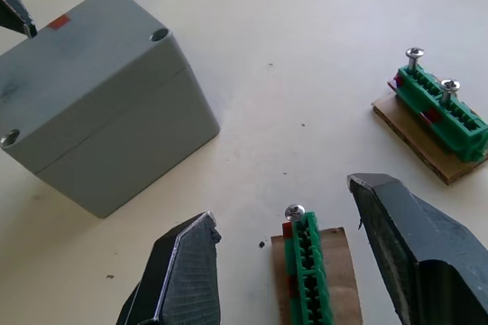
<question>Give me the width of the grey box seen at (x=91, y=97), please.</question>
<answer>approx. 77 mm</answer>
<question>Measure the green screw strip seen at (x=310, y=283) to the grey box seen at (x=91, y=97), straight line.</question>
<answer>approx. 106 mm</answer>
